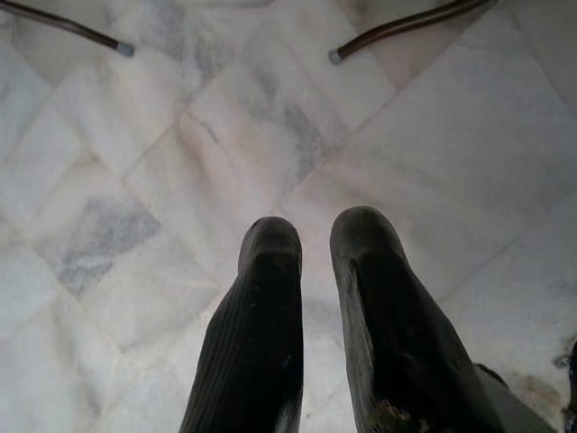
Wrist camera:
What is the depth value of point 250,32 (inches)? around 30.4 inches
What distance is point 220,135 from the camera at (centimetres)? around 76.9 centimetres
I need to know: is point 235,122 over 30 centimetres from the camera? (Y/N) Y
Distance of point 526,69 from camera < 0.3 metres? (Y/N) N
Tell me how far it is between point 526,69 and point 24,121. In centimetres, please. around 105.7 centimetres
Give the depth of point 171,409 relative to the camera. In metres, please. around 0.771 metres
